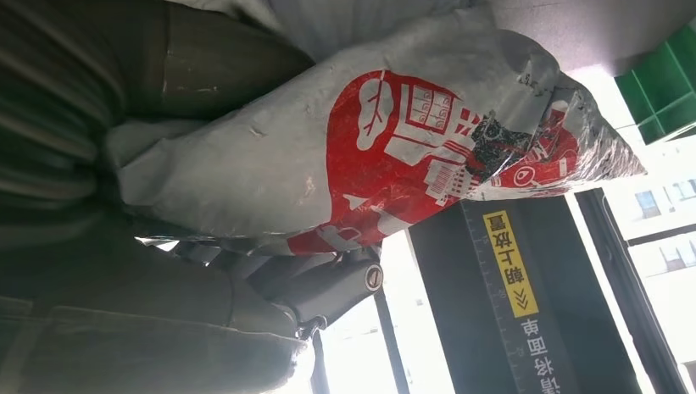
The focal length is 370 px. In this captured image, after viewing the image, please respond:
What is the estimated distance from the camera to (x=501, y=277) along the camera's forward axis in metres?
0.29

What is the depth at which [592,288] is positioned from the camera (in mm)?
279

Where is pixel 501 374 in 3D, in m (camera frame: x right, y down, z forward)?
(0.118, 0.136, 0.276)

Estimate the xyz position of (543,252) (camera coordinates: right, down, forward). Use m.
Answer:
(0.157, 0.044, 0.290)

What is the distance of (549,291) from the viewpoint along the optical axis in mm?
283

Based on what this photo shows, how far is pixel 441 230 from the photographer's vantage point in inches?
12.07

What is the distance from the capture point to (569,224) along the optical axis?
11.48 inches

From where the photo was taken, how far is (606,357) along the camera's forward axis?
26.8 centimetres

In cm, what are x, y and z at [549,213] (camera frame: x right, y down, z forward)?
(16.4, 1.4, 29.5)

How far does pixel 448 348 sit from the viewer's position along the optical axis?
288 mm

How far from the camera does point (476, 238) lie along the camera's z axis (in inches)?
11.83

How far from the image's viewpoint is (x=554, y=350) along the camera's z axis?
0.27 metres
